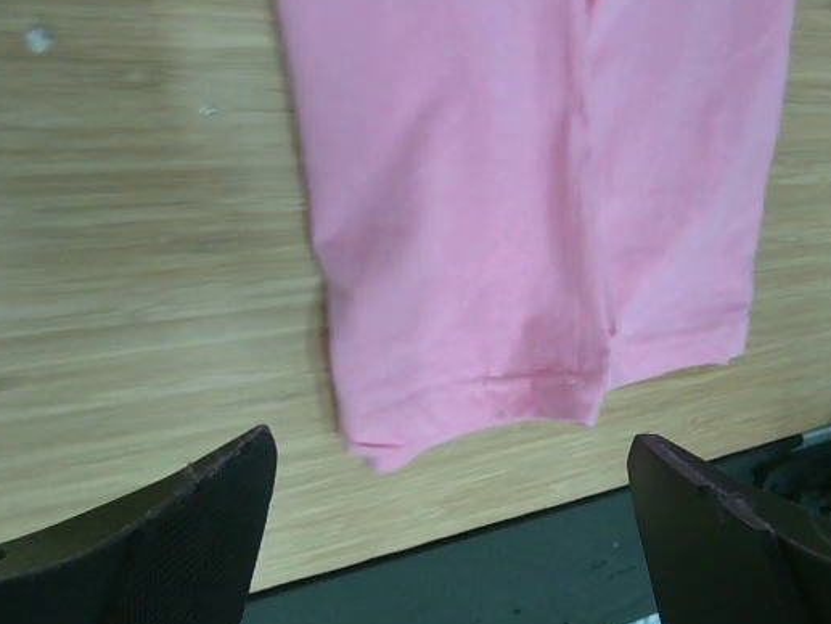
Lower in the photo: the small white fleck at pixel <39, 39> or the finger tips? the finger tips
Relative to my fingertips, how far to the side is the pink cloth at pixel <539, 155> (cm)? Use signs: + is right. 3.2
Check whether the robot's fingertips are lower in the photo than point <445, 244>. yes
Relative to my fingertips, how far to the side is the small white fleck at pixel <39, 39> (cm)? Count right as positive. -11.5
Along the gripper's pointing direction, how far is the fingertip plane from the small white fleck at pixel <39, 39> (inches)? 3.9
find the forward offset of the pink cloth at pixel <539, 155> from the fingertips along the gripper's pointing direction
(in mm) 148
